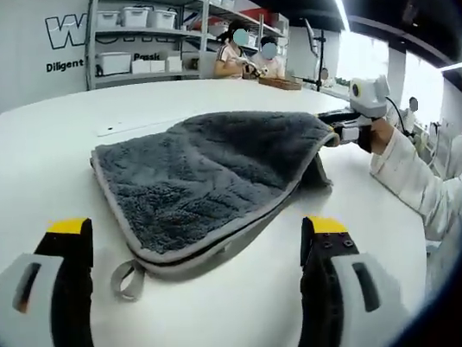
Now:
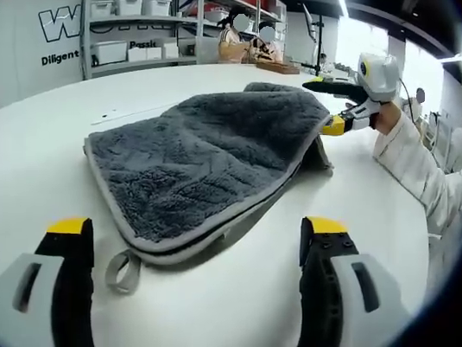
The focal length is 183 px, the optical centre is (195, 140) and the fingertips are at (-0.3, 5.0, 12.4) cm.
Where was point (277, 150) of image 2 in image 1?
[277, 170]
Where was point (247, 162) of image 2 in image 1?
[248, 180]
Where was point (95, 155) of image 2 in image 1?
[102, 168]
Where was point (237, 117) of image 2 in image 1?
[240, 136]
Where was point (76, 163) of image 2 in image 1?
[81, 173]
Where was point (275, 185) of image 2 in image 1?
[274, 202]
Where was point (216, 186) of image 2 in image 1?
[218, 202]
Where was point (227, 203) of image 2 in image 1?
[229, 219]
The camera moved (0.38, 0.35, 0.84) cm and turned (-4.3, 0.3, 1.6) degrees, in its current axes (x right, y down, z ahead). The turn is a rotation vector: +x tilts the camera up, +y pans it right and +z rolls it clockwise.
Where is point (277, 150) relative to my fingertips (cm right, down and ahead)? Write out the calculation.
Same point in image 1: (277, 170)
Lens distortion: small
With the camera's turn undone = (277, 170) rotated by (4.3, -0.3, -1.6) degrees = (276, 154)
Shift in y = 154 − 150 = 4 px, too small to triangulate
Depth ≈ 17.8 cm
Right of the camera ≈ 8.7 cm
Down from the camera ≈ 1.1 cm
From the fingertips = (right, down, depth) − fingertips = (8.7, 1.1, 17.8) − (-0.3, 5.0, 12.4) = (9.0, -3.9, 5.4) cm
Between the fingers? no
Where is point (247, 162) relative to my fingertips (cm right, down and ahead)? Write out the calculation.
Same point in image 1: (248, 180)
Lens distortion: small
With the camera's turn undone = (248, 180) rotated by (4.3, -0.3, -1.6) degrees = (247, 164)
Shift in y = 164 − 162 = 2 px, too small to triangulate
Depth ≈ 17.9 cm
Right of the camera ≈ 5.3 cm
Down from the camera ≈ 2.2 cm
From the fingertips = (right, down, depth) − fingertips = (5.3, 2.2, 17.9) − (-0.3, 5.0, 12.4) = (5.6, -2.8, 5.5) cm
Between the fingers? no
